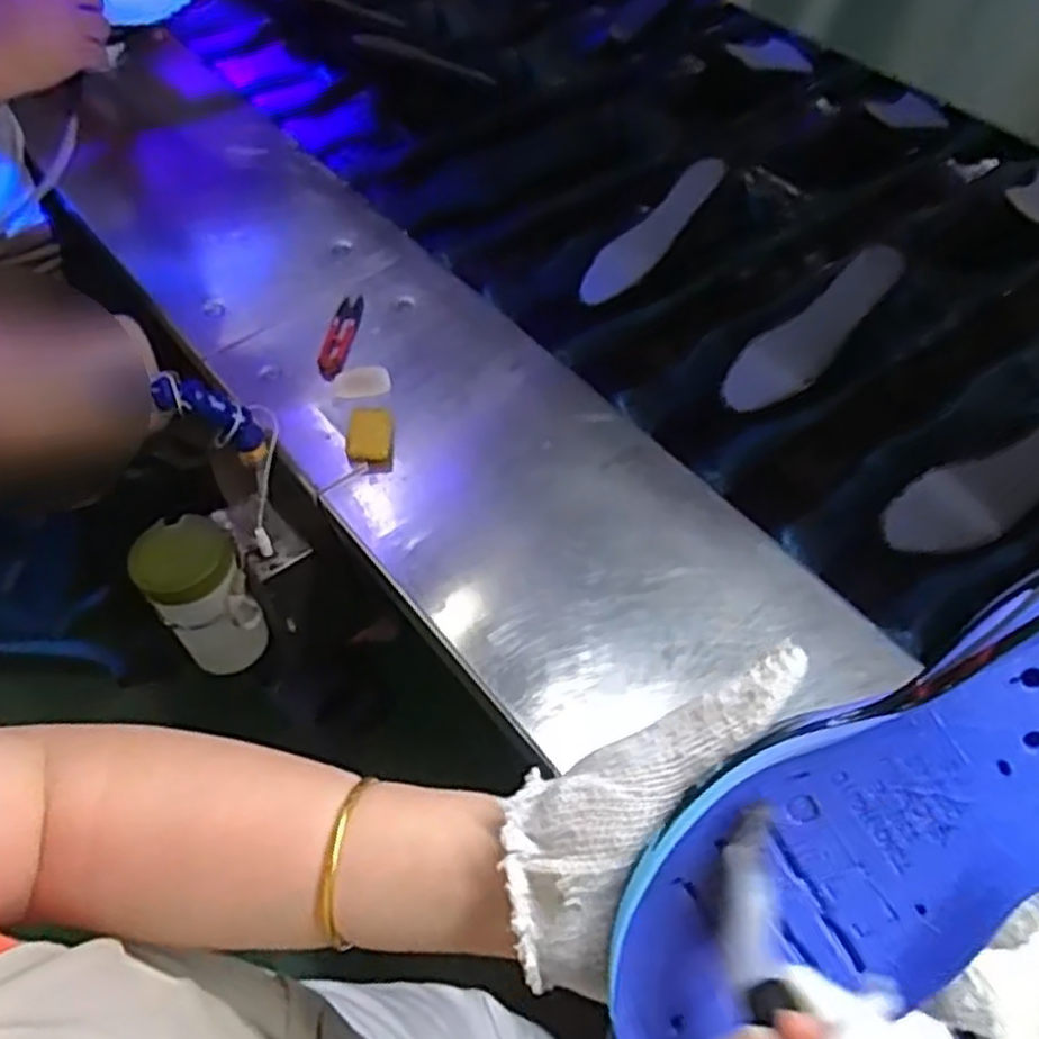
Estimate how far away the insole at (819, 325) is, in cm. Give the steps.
Opposite edges: (726, 405), (904, 260)
True size ≈ 20.7 cm
Size in pixels = √((904 − 726)² + (405 − 260)²) = 230 px
Focal length ≈ 870 px
Distance = focal length × true size / size in pixels = 870 × 20.7 / 230 = 78.3 cm
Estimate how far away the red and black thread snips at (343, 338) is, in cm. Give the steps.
Opposite edges: (359, 295), (326, 381)
True size ≈ 8.1 cm
Size in pixels = √((359 − 326)² + (381 − 295)²) = 92 px
Distance = focal length × true size / size in pixels = 870 × 8.1 / 92 = 76.6 cm
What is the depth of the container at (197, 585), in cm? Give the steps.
Opposite edges: (153, 524), (256, 662)
True size ≈ 14.4 cm
Size in pixels = √((256 − 153)² + (662 − 524)²) = 172 px
Distance = focal length × true size / size in pixels = 870 × 14.4 / 172 = 72.8 cm
